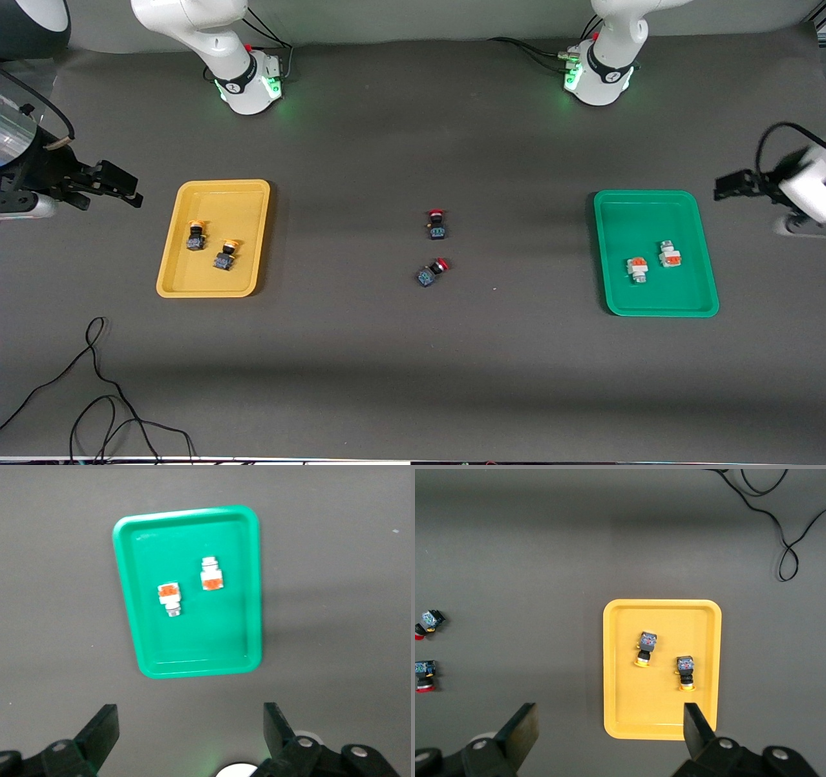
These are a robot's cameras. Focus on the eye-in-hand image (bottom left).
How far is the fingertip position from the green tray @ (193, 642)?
0.383m
